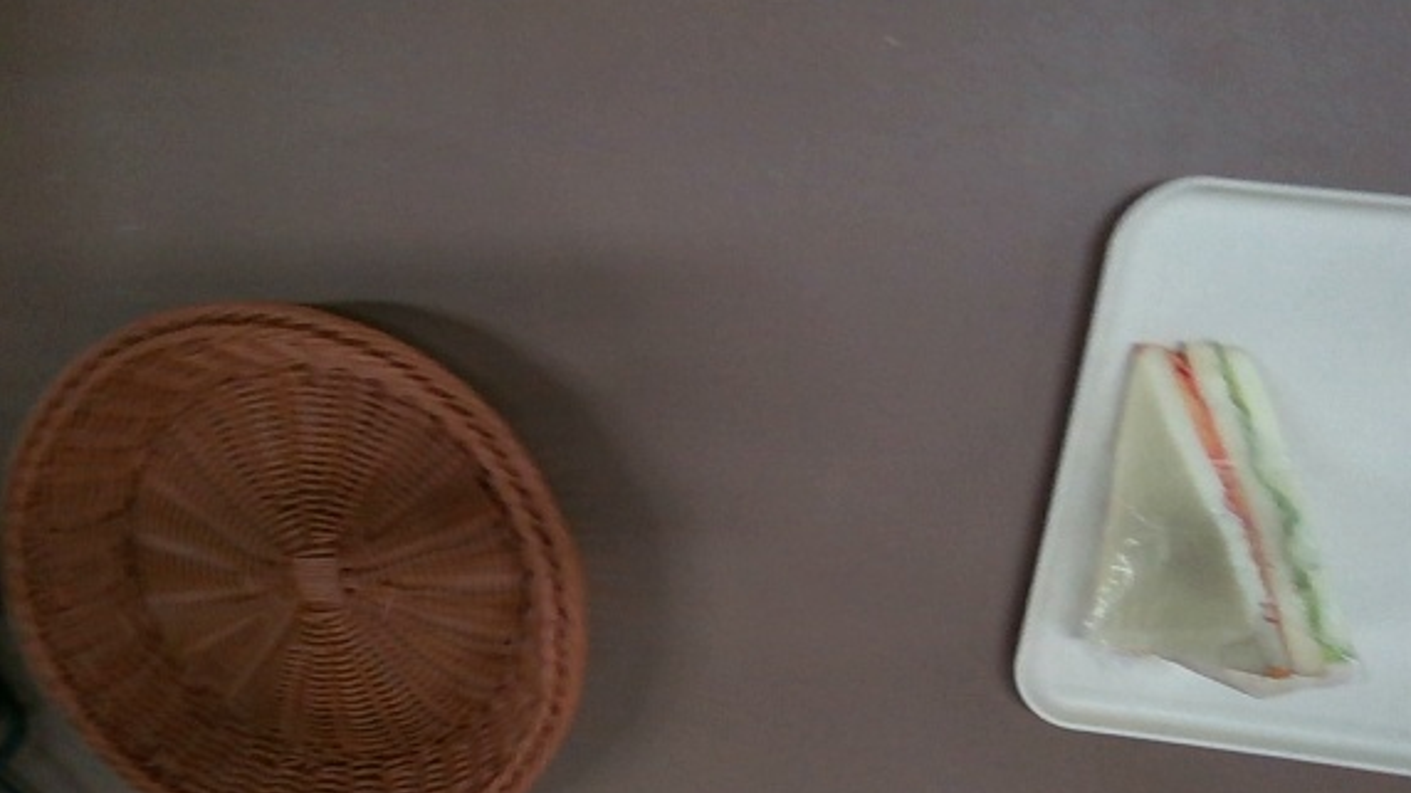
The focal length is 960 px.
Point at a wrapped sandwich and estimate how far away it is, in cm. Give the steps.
Pixel: (1214, 524)
Endpoints: (1211, 678), (1260, 378)
Span in the image = √((1260 − 1211)² + (678 − 378)²) = 304 px
True span ≈ 14.6 cm
Distance = focal length × true span / span in the image = 960 × 14.6 / 304 = 46.1 cm
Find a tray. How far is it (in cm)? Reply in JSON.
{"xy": [1362, 263], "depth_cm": 40.9}
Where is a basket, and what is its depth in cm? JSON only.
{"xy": [287, 571], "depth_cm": 49.6}
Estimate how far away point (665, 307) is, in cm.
45.0
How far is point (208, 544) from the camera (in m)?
0.497
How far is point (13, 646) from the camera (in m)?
0.549
